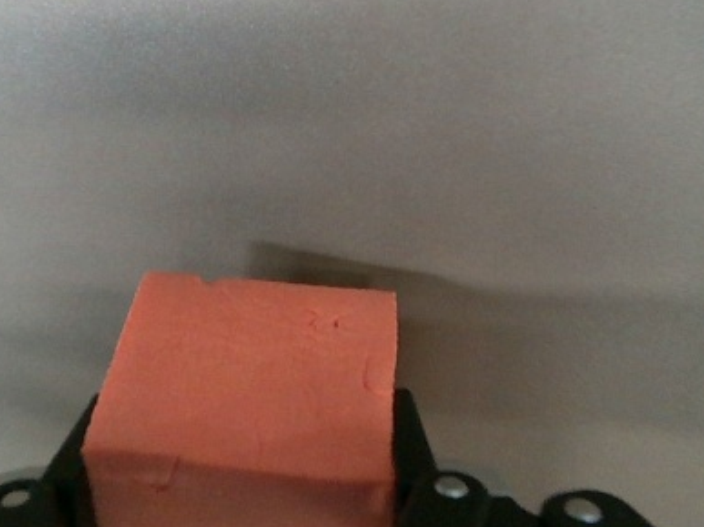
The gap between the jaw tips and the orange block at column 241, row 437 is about 0.040 metres.
